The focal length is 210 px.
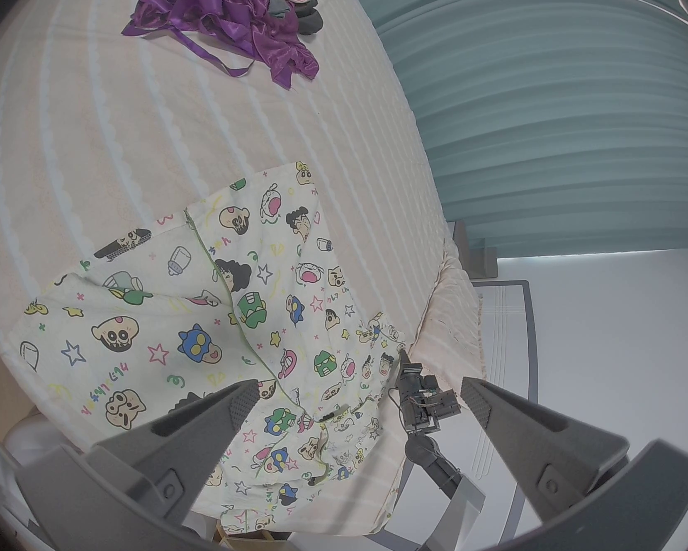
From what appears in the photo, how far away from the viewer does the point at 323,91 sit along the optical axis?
0.41m

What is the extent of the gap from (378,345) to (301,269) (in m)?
0.28

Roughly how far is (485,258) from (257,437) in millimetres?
1618

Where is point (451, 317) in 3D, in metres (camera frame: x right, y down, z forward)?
(0.427, 0.169, 0.787)

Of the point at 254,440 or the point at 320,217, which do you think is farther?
the point at 320,217

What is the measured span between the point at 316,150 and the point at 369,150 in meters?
0.22

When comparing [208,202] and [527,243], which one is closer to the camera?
[208,202]

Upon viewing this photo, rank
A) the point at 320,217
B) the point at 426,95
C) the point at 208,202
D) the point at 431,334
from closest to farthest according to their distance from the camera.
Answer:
the point at 208,202 < the point at 320,217 < the point at 431,334 < the point at 426,95

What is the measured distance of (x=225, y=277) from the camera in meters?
0.25

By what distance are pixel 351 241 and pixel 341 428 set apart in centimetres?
40.7

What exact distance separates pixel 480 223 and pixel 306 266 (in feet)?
5.05

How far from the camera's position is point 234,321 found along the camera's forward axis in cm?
25.8

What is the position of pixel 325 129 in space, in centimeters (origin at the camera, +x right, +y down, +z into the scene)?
(-4.3, -31.7, 41.4)

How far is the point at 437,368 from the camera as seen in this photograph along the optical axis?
0.67 metres

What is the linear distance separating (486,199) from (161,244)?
5.363ft

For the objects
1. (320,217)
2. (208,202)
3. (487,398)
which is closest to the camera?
(487,398)

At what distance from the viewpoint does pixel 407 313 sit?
0.66 m

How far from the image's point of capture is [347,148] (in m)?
0.47

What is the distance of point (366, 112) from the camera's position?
552 mm

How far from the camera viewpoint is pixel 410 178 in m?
0.77

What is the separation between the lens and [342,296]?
16.69 inches

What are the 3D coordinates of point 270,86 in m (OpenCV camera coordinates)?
(-0.141, -0.345, 0.305)
